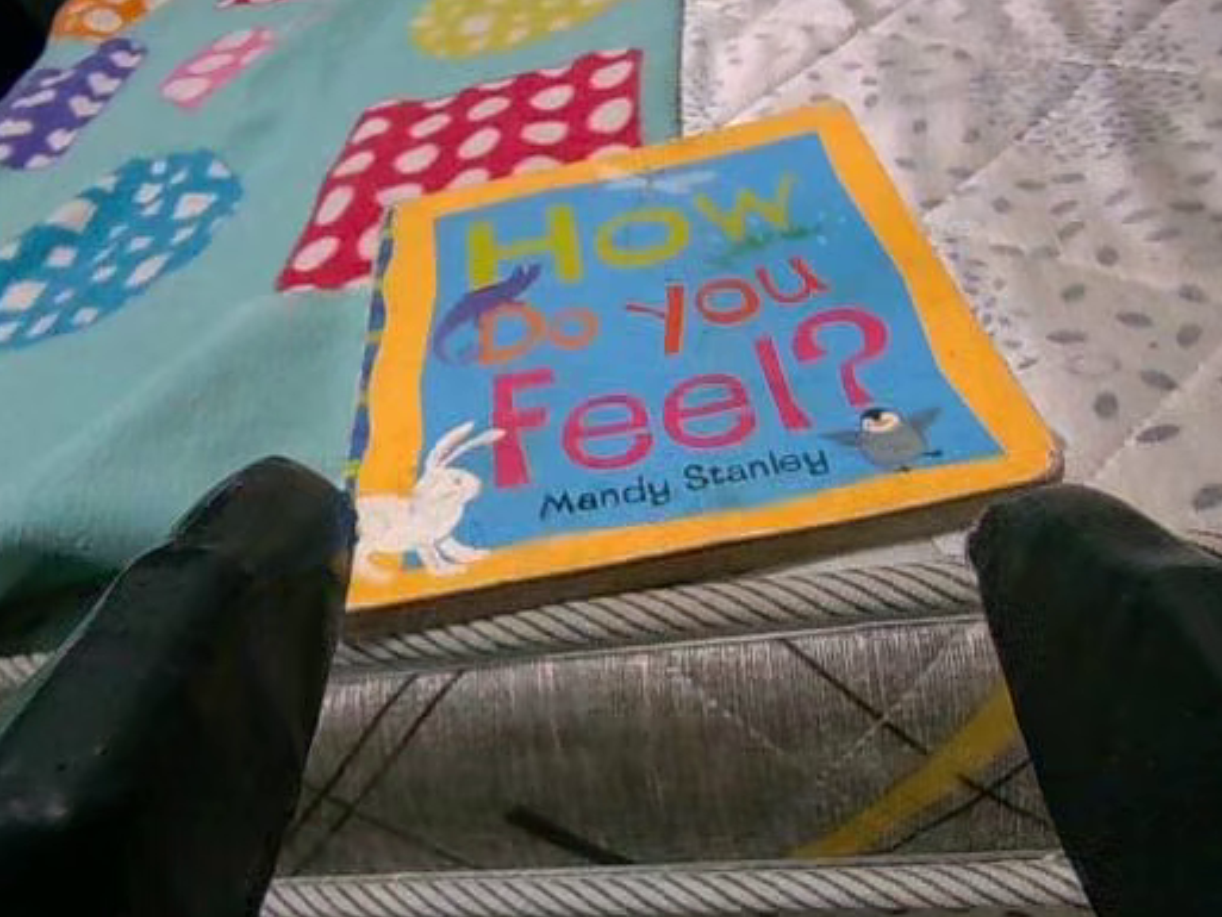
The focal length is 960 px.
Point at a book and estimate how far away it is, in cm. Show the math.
Pixel: (672, 358)
Endpoints: (365, 414), (955, 290)
Apparent size = sqrt((955 - 365)**2 + (414 - 290)**2) = 603 px
Physical size ~ 16.1 cm
Distance = focal length * physical size / apparent size = 960 * 16.1 / 603 = 25.6 cm
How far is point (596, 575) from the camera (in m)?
0.213
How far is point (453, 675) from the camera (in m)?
0.218
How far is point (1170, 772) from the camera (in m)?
0.070
